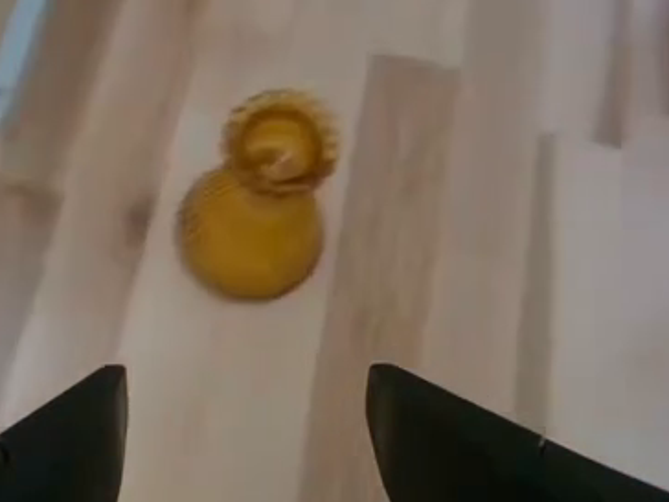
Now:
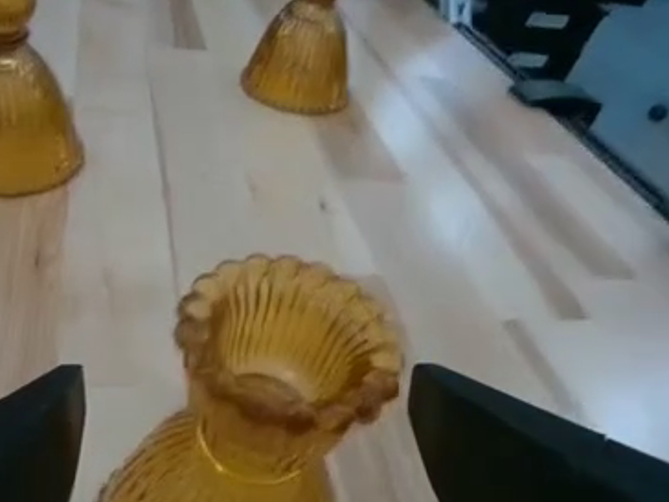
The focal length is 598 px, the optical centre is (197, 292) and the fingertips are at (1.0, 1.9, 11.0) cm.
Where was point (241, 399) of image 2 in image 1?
[253, 169]
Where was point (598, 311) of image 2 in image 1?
[637, 142]
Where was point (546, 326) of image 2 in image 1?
[578, 146]
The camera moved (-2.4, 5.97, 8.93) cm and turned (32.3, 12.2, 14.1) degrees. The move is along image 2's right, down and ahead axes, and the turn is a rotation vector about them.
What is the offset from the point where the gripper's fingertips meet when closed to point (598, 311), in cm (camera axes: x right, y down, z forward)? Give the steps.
Match in image 1: (637, 142)
Lens distortion: small
Corrected for the turn = (637, 142) rotated by (-32.3, -12.2, -14.1) degrees = (455, 406)
Disparity in x = 455 - 598 = -143 px
Pixels from centre = 455 - 197 = 258 px
Depth = (focal length * move right - pixels from centre * move ahead) / disparity = (598 * (-2.4) - 258 * 8.93) / (-143) = (-1435.2 - 2303.94) / (-143) = -3739.14 / (-143) = 26.1 cm
Right of the camera ~ 17.7 cm
Down from the camera ~ 0.9 cm
From the fingertips = (right, down, depth) - fingertips = (17.7, 0.9, 26.1) - (1.0, 1.9, 11.0) = (16.7, -1.0, 15.1) cm
Between the fingers? no
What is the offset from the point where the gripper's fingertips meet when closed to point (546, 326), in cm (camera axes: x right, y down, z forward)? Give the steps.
Match in image 1: (578, 146)
Lens distortion: small
Corrected for the turn = (578, 146) rotated by (-32.3, -12.2, -14.1) degrees = (413, 421)
Disparity in x = 413 - 546 = -133 px
Pixels from centre = 413 - 197 = 216 px
Depth = (focal length * move right - pixels from centre * move ahead) / disparity = (598 * (-2.4) - 216 * 8.93) / (-133) = (-1435.2 - 1928.88) / (-133) = -3364.08 / (-133) = 25.3 cm
Right of the camera = (x - centre x) * depth / focal length = (546 - 197) * 25.3 / 598 = 14.8 cm
Down from the camera = (y - centre y) * depth / focal length = (326 - 292) * 25.3 / 598 = 1.4 cm
From the fingertips = (right, down, depth) - fingertips = (14.8, 1.4, 25.3) - (1.0, 1.9, 11.0) = (13.8, -0.5, 14.3) cm
Between the fingers? no
